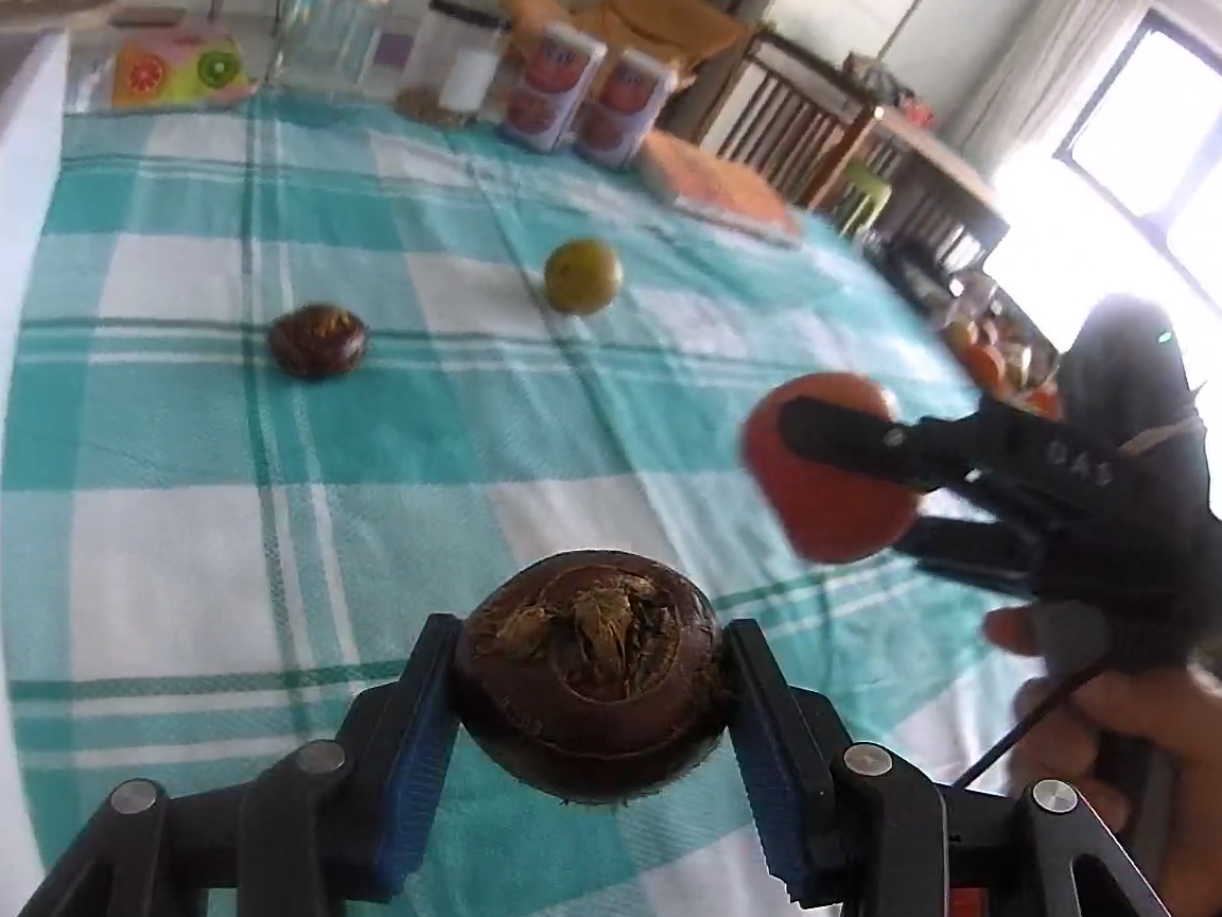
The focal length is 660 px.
The depth of the yellow-green fruit near (x=582, y=271) is 0.386 meters.
Measured across, the dark brown round fruit near (x=588, y=669) comes to 0.044 meters.
Side to side, the width of the yellow-green fruit near (x=582, y=271) is about 0.048 meters.
